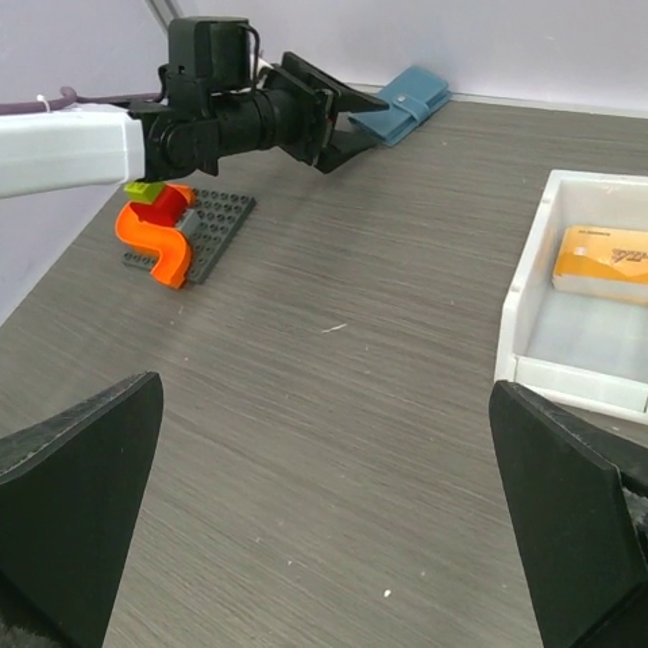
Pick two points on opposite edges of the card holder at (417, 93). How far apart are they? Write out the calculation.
True size ≈ 10.8 cm
Edge pixels: (369, 133), (437, 77)
Size in the image = √((437 - 369)² + (133 - 77)²) = 88 px
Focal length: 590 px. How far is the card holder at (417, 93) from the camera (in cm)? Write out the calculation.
Distance from the camera = focal length · true size / size in the image = 590 · 10.8 / 88 = 72.4 cm
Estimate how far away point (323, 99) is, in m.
0.569
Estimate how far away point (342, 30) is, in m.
0.721
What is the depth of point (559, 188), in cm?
47.0
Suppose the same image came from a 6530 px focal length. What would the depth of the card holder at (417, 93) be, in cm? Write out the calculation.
Distance from the camera = focal length · true size / size in the image = 6530 · 10.8 / 88 = 801.4 cm
